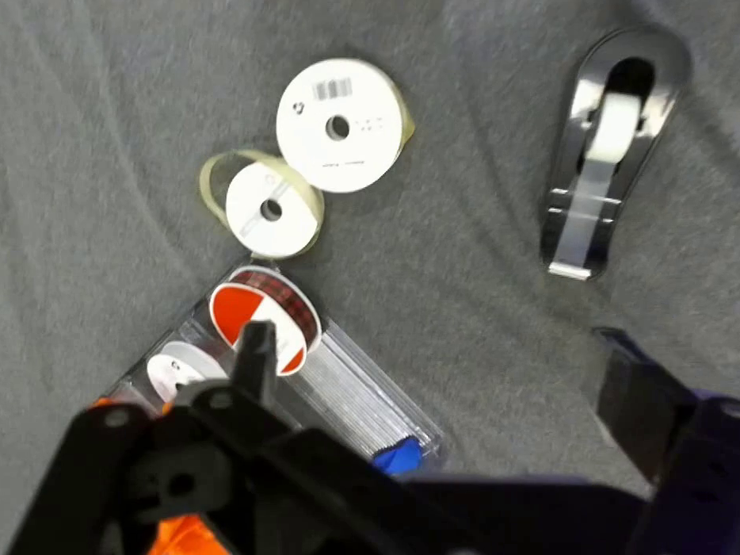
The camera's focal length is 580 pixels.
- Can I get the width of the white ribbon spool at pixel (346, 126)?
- 10.2 centimeters.
